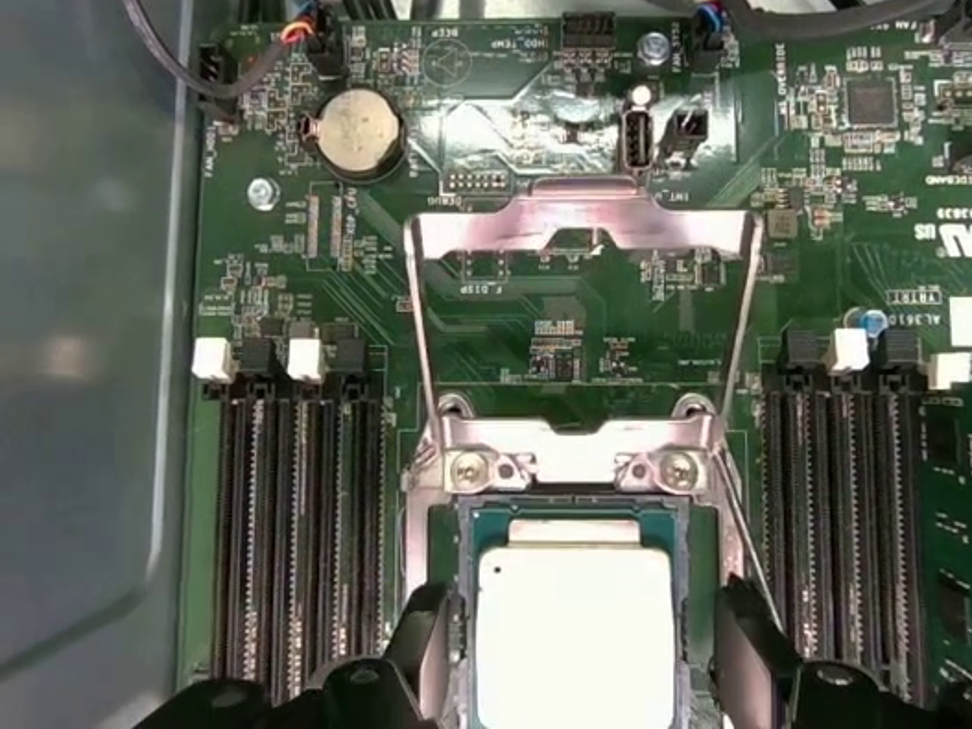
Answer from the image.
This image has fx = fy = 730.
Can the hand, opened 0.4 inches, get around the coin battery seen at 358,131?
No
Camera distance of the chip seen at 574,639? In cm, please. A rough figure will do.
16
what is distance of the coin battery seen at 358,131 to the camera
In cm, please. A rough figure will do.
17
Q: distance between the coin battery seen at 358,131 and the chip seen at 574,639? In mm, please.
123
